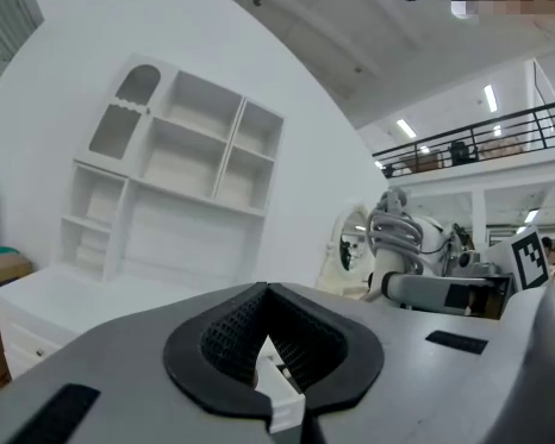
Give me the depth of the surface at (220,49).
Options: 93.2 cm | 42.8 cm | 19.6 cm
93.2 cm

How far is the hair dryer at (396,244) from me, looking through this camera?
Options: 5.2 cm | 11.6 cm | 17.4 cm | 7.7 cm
17.4 cm

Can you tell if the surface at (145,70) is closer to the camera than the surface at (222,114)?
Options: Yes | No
Yes

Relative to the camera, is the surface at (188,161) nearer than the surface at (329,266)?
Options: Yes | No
Yes

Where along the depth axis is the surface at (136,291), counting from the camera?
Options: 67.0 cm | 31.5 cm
67.0 cm

